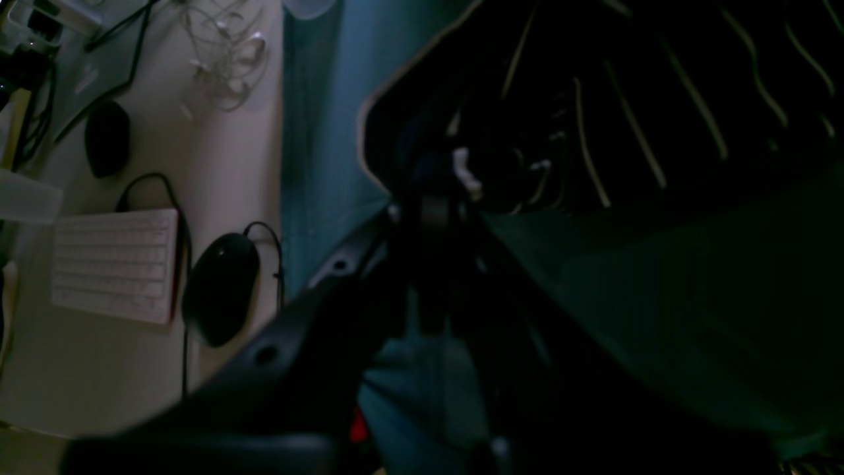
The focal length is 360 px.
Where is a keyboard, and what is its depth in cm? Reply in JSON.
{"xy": [115, 248], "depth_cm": 43.4}
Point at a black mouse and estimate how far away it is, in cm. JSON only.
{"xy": [221, 279], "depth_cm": 32.5}
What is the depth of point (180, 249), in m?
0.397
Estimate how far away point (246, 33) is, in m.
0.416
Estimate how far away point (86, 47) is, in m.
0.656
